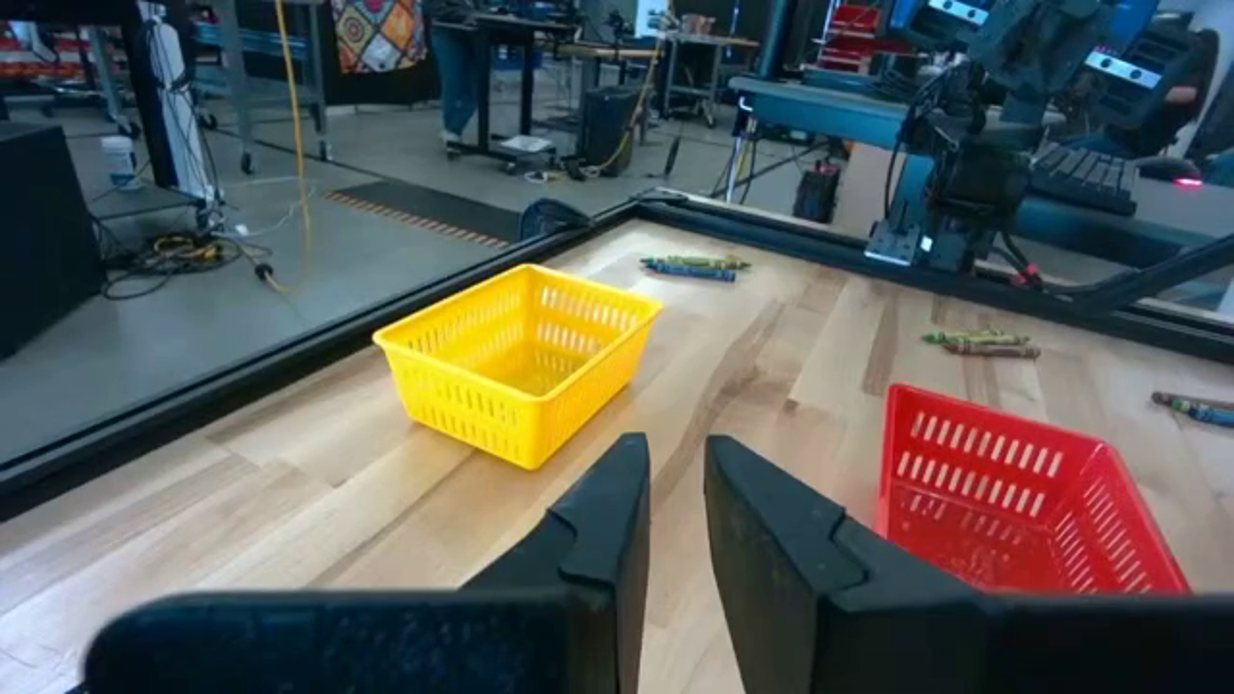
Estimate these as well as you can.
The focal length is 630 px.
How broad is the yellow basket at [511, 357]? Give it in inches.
5.0 in
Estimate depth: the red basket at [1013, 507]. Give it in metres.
0.341 m
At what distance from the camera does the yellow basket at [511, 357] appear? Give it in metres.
0.439 m
